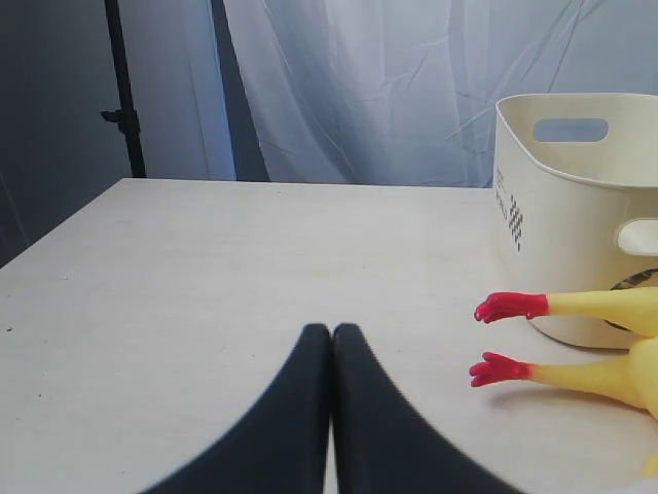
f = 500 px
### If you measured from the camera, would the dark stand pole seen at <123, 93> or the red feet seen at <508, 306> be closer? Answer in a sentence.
Of the dark stand pole seen at <123, 93> and the red feet seen at <508, 306>, the camera is closer to the red feet.

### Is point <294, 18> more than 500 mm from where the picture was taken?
yes

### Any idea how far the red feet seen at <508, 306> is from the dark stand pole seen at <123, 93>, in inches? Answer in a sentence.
Between the red feet seen at <508, 306> and the dark stand pole seen at <123, 93>, the distance is 26.9 in.

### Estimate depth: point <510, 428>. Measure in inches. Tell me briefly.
Point <510, 428> appears at a camera distance of 13.3 in.

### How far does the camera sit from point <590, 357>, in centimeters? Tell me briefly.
Point <590, 357> has a depth from the camera of 38.9 cm.

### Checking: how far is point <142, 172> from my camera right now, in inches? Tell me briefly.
Point <142, 172> appears at a camera distance of 33.5 in.

